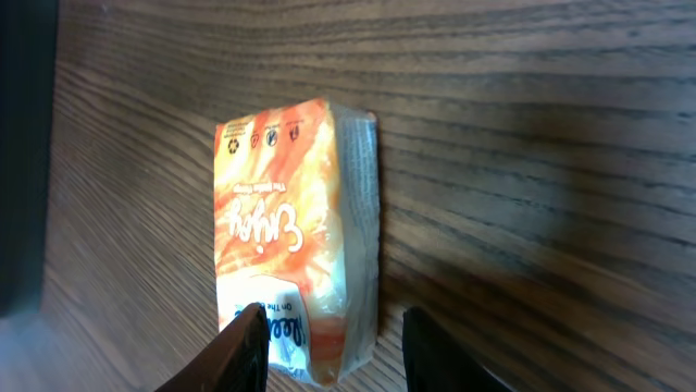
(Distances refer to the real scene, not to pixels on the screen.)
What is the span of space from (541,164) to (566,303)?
0.110ft

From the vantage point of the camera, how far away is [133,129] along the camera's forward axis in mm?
199

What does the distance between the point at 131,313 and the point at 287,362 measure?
160 millimetres

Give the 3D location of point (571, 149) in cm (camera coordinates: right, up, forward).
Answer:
(5.3, 1.0, 8.1)

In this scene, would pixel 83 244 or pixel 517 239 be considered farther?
pixel 83 244

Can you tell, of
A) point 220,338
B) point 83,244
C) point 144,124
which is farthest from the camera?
point 83,244

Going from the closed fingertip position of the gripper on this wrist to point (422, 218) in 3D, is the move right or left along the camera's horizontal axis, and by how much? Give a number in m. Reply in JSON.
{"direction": "right", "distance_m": 0.023}

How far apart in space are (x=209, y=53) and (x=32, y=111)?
8.12 inches

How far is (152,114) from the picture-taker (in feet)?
0.614

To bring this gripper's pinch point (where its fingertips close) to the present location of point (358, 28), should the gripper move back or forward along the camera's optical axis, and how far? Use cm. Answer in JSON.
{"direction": "forward", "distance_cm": 1.8}

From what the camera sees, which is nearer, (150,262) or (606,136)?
(606,136)

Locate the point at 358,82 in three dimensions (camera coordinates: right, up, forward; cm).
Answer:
(0.4, 3.6, 11.4)

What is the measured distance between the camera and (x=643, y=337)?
0.075 m

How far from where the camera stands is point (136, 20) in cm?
19.3

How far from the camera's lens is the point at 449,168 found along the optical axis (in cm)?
9.8

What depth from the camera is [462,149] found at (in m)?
0.096

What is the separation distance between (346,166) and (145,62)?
0.158 metres

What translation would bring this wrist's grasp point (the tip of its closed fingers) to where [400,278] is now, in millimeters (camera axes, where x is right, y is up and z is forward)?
(17, 9, 13)

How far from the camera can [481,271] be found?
9.4 centimetres

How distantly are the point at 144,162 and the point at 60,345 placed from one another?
20.3cm

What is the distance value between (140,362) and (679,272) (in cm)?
24.5

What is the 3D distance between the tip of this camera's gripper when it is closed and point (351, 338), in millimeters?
5

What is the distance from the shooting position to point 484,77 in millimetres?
92

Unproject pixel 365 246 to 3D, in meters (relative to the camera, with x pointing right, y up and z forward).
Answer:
(0.006, -0.015, 0.101)

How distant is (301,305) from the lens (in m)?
0.094

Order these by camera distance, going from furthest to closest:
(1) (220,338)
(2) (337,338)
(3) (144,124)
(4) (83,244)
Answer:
(4) (83,244) → (3) (144,124) → (2) (337,338) → (1) (220,338)

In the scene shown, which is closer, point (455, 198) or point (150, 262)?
point (455, 198)
